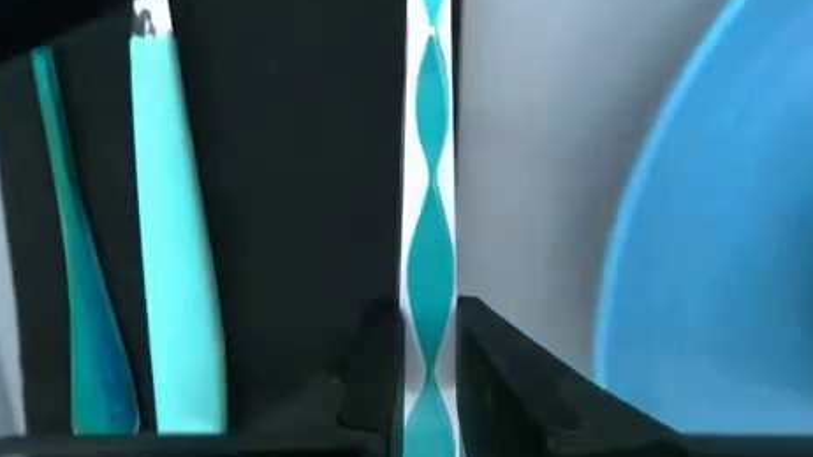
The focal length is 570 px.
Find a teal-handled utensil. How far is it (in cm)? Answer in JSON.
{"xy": [185, 317], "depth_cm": 16.0}
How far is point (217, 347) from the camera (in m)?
0.17
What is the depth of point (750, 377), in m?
0.17
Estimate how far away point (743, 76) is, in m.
0.14
